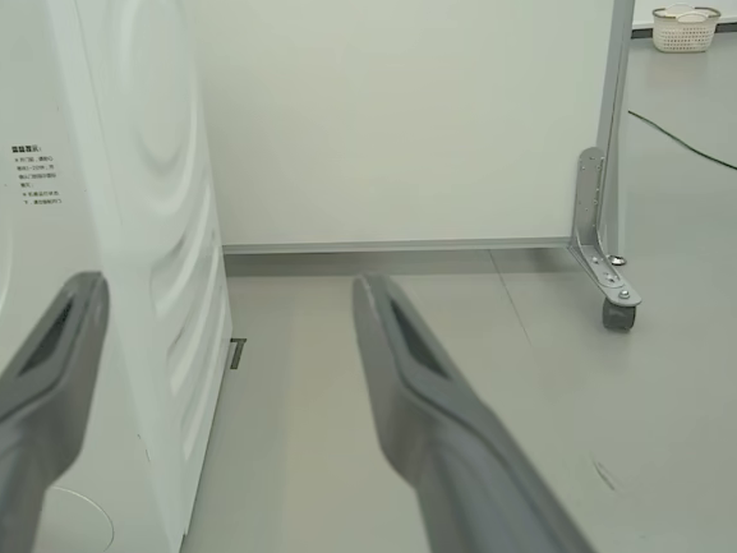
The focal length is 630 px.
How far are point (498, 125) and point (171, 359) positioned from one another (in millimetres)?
714

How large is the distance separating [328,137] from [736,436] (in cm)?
70.3

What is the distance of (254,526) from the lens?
0.731 m

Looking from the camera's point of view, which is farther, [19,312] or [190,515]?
[190,515]

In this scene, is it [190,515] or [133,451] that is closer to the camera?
[133,451]

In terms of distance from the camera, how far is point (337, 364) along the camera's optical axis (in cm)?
102.8

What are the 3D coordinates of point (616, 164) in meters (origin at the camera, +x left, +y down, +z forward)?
(-0.397, -0.187, 1.181)

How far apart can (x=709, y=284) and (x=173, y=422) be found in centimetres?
102.4

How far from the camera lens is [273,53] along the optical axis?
101.8cm

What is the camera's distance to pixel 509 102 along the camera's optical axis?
3.599ft

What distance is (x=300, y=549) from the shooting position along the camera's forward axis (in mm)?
707

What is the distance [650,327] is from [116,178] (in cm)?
93.3

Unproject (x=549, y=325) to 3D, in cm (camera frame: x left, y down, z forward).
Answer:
(-28.8, 7.9, 115.0)

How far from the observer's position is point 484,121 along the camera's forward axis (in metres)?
1.113

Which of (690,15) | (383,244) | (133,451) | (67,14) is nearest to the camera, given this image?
(67,14)

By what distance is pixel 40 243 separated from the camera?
446 mm

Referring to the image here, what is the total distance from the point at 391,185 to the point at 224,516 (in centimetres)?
64.5

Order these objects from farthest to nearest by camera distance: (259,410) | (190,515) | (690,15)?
(690,15), (259,410), (190,515)

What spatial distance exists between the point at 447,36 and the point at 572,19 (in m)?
0.177

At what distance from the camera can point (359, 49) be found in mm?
1031

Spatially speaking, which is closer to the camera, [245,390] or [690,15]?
[245,390]

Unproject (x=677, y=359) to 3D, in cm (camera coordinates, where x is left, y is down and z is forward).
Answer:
(-44.3, 12.3, 106.8)

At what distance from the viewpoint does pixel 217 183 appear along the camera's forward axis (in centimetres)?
112.1
